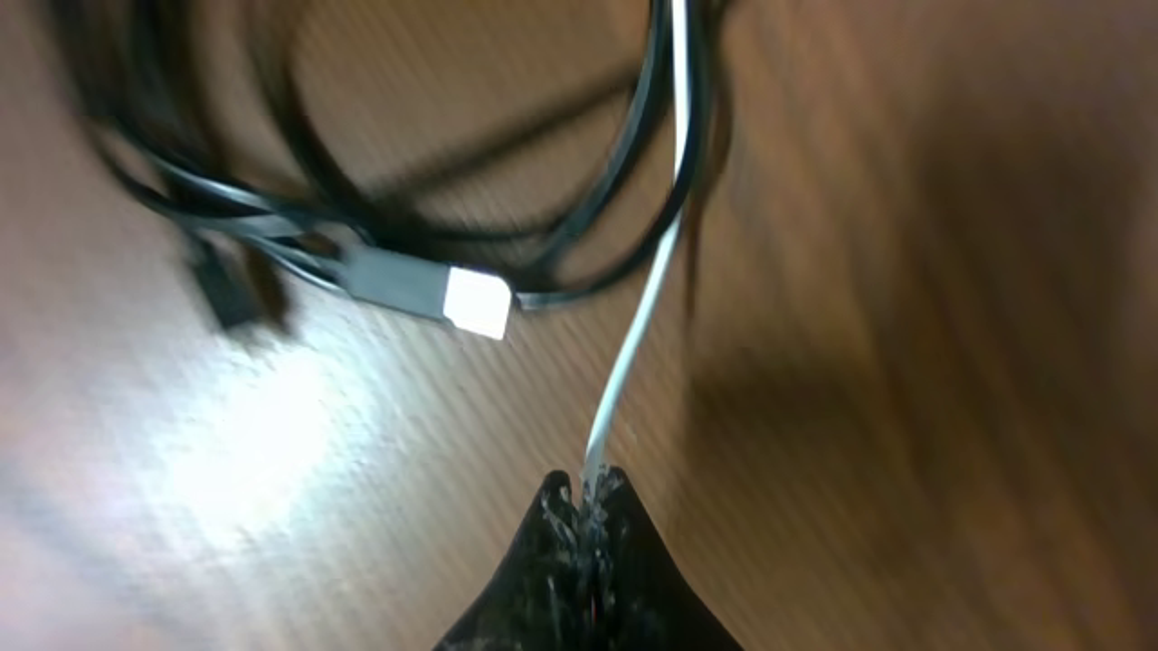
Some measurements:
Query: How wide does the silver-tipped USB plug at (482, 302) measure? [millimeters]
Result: 13 mm
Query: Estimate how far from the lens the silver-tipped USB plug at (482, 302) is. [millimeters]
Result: 138 mm
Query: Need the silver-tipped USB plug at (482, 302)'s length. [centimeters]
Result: 4.2 cm
